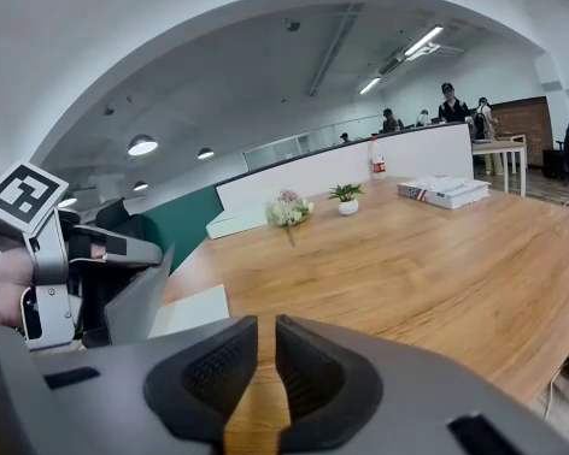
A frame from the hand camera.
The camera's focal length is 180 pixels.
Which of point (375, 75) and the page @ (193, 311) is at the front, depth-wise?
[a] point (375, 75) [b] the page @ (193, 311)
b
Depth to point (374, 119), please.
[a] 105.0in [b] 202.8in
b
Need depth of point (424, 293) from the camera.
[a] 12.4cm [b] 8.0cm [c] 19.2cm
c
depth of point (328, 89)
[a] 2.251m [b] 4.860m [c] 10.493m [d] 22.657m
b
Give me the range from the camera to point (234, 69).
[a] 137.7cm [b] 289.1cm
b
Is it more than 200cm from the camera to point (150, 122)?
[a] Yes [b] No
a
